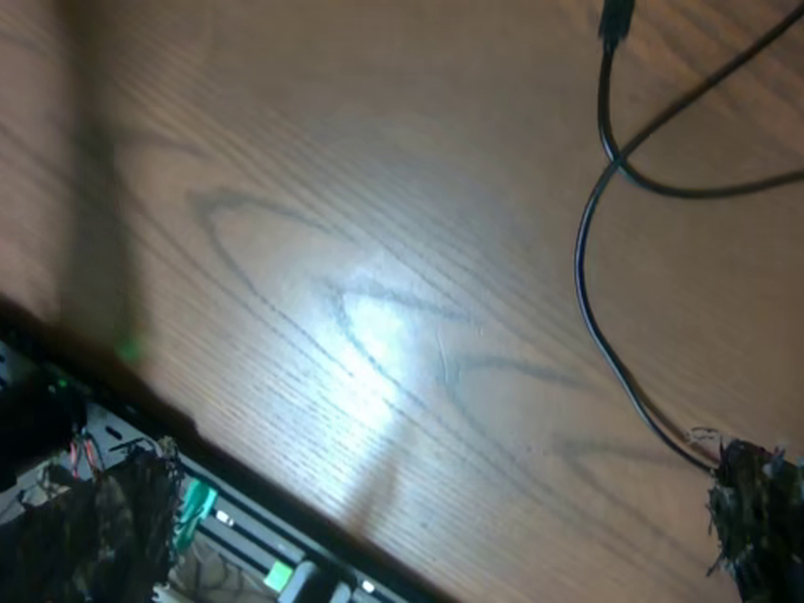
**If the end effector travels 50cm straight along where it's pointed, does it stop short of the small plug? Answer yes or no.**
no

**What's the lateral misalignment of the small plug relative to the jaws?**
10.6cm to the right

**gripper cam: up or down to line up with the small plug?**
up

